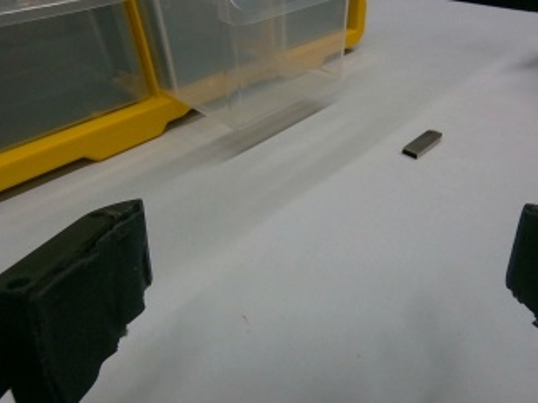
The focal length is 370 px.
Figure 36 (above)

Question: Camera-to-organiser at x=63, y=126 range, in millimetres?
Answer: 250 mm

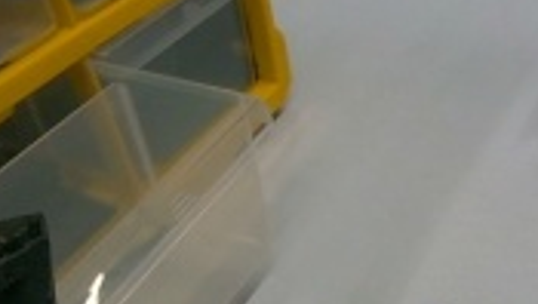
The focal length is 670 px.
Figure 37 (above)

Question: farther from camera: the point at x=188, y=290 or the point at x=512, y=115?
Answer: the point at x=512, y=115

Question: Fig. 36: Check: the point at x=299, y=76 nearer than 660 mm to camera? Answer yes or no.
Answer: yes

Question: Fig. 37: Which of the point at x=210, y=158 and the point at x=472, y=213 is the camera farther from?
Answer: the point at x=472, y=213

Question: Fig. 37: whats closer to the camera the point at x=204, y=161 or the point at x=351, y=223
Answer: the point at x=204, y=161

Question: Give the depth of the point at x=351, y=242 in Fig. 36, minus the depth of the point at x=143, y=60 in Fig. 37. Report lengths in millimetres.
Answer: -132 mm

